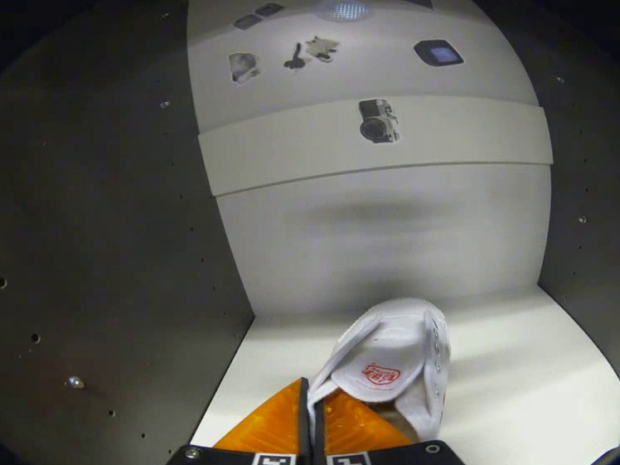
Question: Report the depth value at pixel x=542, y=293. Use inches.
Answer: Its depth is about 8.0 inches.

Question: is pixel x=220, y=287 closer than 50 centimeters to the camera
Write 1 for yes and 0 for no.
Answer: 1

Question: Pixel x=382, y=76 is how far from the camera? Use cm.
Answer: Maybe 18.9 centimeters.

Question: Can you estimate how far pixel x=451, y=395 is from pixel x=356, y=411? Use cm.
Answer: The distance is about 9.3 centimeters.

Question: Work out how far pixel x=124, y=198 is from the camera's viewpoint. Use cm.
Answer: I'd estimate 13.6 centimeters.

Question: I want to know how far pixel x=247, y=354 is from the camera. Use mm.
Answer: Looks like 219 millimeters.

